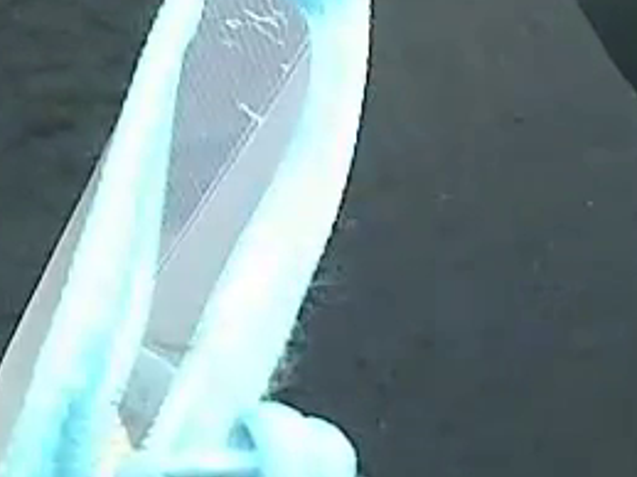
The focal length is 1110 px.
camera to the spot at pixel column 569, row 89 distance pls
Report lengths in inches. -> 20.1 in
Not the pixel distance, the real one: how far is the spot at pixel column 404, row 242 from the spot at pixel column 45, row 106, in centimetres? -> 14.0 cm
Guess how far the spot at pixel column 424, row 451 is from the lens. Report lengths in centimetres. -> 38.5 cm
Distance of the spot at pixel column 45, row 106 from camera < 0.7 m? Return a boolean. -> true
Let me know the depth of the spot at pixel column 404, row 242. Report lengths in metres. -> 0.430 m
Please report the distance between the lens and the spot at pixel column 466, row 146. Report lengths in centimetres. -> 46.8 cm
